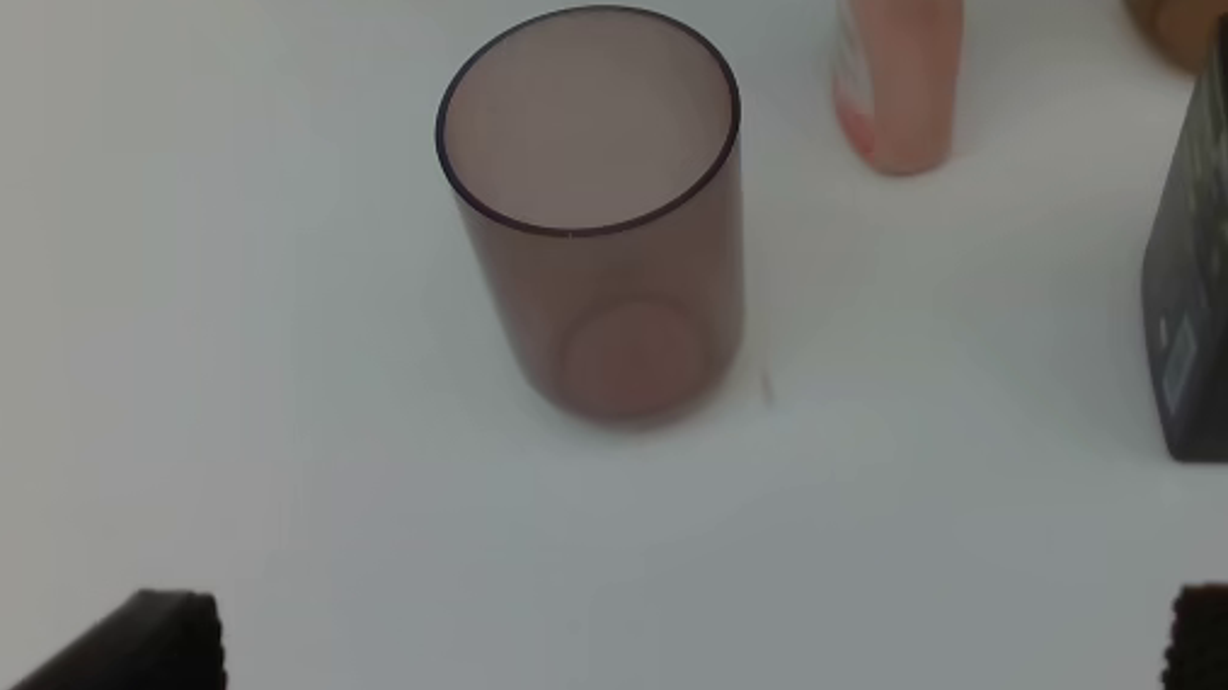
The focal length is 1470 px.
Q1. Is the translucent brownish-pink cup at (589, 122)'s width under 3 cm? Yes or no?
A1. No.

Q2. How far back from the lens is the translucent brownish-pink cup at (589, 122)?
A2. 0.382 m.

